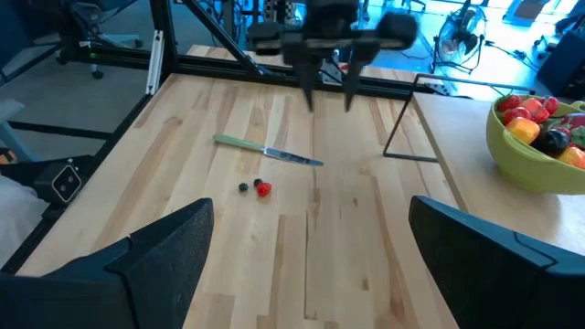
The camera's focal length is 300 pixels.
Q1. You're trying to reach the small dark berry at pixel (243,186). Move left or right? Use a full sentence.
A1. The lateral correction needed for the small dark berry at pixel (243,186) is to the left.

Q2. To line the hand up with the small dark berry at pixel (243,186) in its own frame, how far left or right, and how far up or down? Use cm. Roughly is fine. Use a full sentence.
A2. The alignment correction needed for the small dark berry at pixel (243,186) in the gripper frame is 9cm to the left and 16cm down.

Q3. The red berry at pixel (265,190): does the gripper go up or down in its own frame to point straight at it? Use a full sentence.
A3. In the end effector's frame, the vertical direction toward the red berry at pixel (265,190) is down.

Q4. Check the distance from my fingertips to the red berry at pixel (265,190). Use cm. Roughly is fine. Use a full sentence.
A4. The distance from the fingertips to the red berry at pixel (265,190) is 39cm.

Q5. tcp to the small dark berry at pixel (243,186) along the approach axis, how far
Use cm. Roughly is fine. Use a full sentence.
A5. To be level with the small dark berry at pixel (243,186), the gripper must still advance 36cm.

